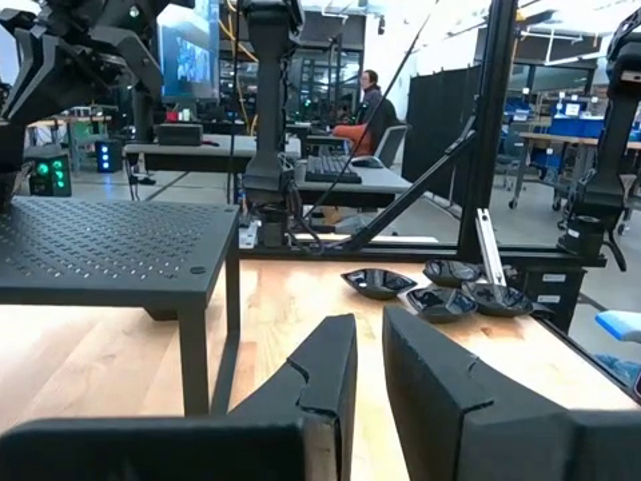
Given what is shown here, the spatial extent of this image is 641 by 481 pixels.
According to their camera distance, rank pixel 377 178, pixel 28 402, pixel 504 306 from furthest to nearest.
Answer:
pixel 377 178 → pixel 504 306 → pixel 28 402

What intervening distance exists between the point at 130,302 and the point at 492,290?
520 mm

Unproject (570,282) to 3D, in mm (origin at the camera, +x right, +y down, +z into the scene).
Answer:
(473, 80, 807)

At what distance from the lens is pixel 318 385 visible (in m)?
0.07

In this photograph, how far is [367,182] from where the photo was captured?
1.22 m

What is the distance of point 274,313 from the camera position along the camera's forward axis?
0.56 metres

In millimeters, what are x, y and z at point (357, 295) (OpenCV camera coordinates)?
(53, 80, 623)

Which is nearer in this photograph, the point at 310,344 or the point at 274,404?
the point at 274,404

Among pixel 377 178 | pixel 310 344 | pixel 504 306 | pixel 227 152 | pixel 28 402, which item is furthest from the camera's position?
pixel 377 178

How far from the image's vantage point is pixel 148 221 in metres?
0.37

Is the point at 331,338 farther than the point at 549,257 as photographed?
No

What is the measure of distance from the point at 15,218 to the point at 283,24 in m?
0.46

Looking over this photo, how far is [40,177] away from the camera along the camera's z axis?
350.0 centimetres

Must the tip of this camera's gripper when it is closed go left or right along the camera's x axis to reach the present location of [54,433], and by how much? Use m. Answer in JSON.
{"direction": "left", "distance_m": 0.033}

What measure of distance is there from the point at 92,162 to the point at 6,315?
176.42 inches

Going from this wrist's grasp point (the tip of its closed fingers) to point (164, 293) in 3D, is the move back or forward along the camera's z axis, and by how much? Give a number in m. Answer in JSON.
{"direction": "forward", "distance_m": 0.134}

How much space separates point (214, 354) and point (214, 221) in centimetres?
15.5

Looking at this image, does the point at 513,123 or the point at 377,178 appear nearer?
the point at 377,178

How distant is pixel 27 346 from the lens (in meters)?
0.45

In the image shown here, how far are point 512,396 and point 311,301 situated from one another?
544 mm

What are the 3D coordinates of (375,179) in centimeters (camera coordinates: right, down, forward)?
(16.4, -17.9, 128.1)

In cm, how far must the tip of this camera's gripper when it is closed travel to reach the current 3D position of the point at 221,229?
27.2

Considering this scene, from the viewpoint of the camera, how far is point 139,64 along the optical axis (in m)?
0.34

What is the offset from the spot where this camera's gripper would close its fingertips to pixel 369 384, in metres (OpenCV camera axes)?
(0.037, 0.120, 0.310)

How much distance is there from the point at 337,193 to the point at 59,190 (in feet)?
10.87

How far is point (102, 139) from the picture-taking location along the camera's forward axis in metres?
4.39

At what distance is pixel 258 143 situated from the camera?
709mm
